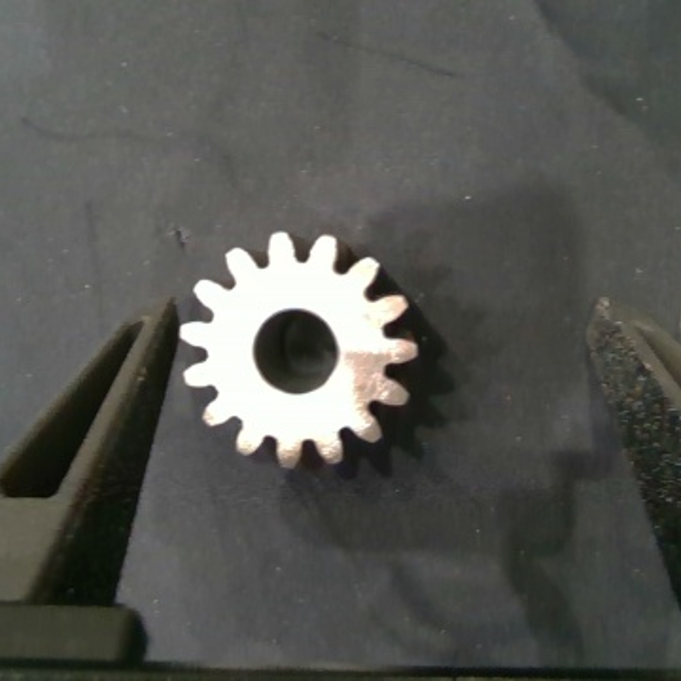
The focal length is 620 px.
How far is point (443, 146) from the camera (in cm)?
12.5
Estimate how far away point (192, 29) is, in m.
0.127
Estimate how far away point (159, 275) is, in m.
0.134
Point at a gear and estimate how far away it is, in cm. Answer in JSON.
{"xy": [299, 349], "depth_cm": 13.1}
